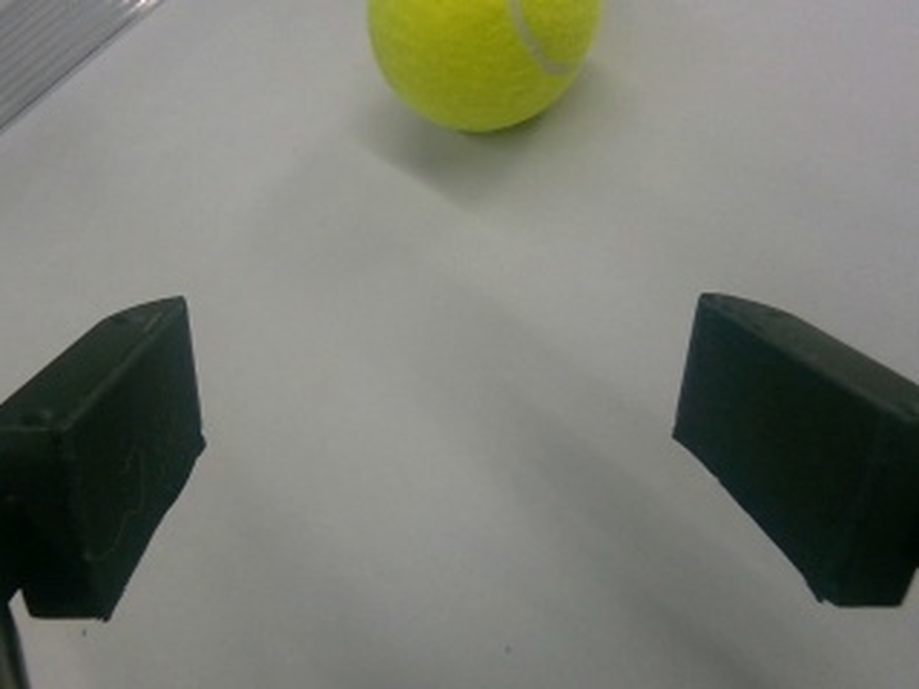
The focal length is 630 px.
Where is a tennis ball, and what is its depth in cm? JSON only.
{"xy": [486, 58], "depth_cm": 16.2}
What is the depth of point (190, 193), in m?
0.233
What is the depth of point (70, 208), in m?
0.251
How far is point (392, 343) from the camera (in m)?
0.181
